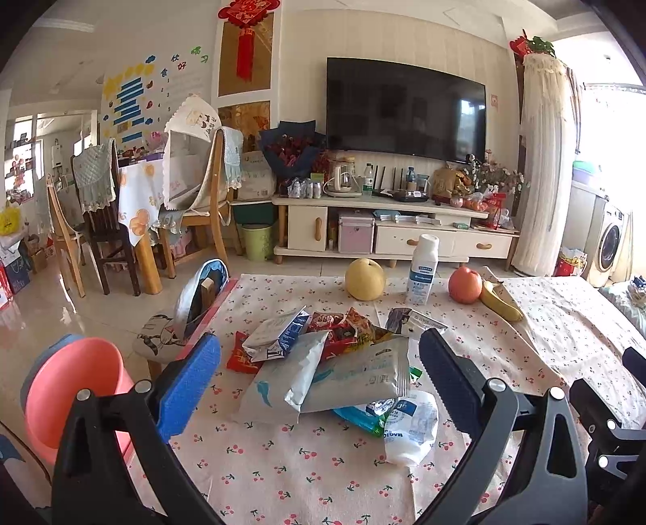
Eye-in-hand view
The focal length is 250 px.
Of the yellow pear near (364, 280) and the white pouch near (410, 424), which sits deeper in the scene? the yellow pear
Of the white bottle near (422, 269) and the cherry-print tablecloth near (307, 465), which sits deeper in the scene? the white bottle
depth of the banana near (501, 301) approximately 40.5 centimetres
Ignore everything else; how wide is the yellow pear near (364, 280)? approximately 7.9 centimetres
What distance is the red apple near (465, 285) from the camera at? approximately 44.5 centimetres
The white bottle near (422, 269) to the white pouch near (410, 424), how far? approximately 28.9 centimetres
